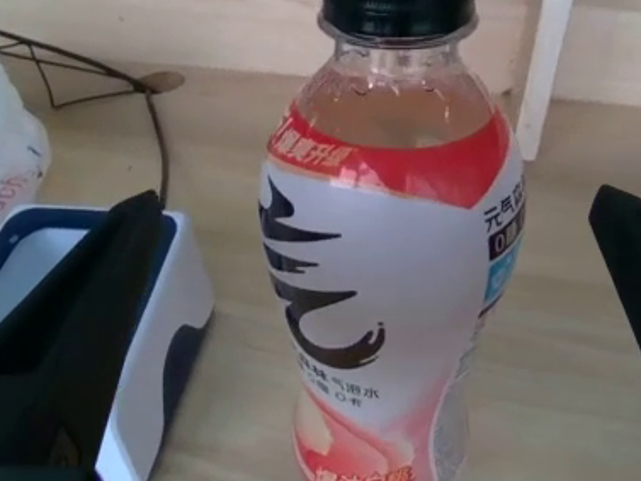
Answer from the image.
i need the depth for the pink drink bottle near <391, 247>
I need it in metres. Around 0.103 metres
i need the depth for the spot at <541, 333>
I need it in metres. Around 0.290 metres
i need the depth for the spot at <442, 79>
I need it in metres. Around 0.100 metres
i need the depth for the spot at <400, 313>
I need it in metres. Around 0.115 metres
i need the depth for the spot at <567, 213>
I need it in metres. Around 0.360 metres
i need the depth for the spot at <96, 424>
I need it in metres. Around 0.086 metres
